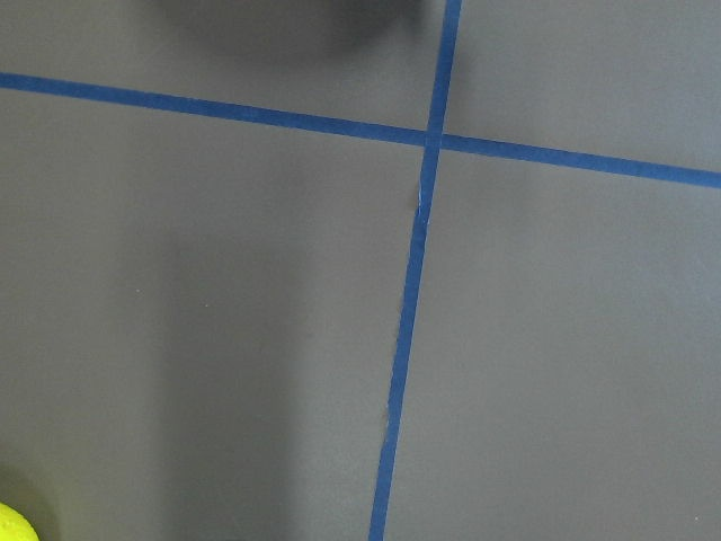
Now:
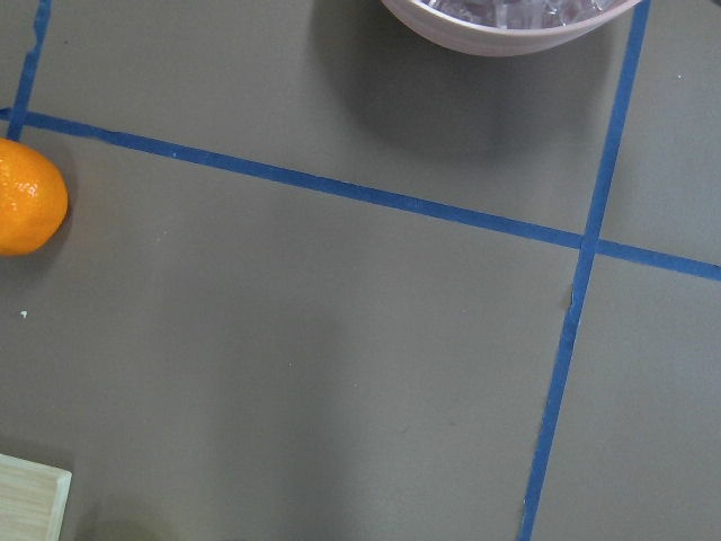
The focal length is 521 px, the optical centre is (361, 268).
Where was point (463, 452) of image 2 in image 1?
[322, 362]
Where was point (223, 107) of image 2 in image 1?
[43, 28]
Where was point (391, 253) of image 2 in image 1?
[231, 166]
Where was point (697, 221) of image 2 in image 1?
[542, 107]
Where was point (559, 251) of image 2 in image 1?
[403, 150]
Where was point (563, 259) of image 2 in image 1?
[408, 158]
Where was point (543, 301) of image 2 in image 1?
[391, 203]
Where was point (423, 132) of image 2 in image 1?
[253, 37]
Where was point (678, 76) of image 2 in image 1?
out of view
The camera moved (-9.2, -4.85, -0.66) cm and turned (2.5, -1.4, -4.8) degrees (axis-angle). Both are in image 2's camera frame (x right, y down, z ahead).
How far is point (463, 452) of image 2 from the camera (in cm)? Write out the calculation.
Match in image 1: (322, 362)
Lens distortion: small
Corrected for the turn = (322, 362) rotated by (-2.5, 1.4, 4.8) degrees = (326, 382)
Parallax in x = 326 - 463 = -137 px
Pixels from centre = 326 - 361 = -35 px
Depth = (focal length * move right - pixels from centre * move ahead) / parallax = (521 * (-9.2) - (-35) * (-0.66)) / (-137) = (-4793.2 - 23.1) / (-137) = -4816.3 / (-137) = 35.2 cm
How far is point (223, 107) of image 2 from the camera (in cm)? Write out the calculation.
Match in image 1: (43, 28)
Lens distortion: small
Corrected for the turn = (43, 28) rotated by (-2.5, 1.4, 4.8) degrees = (86, 34)
Parallax in x = 86 - 223 = -137 px
Pixels from centre = 86 - 361 = -275 px
Depth = (focal length * move right - pixels from centre * move ahead) / parallax = (521 * (-9.2) - (-275) * (-0.66)) / (-137) = (-4793.2 - 181.5) / (-137) = -4974.7 / (-137) = 36.3 cm
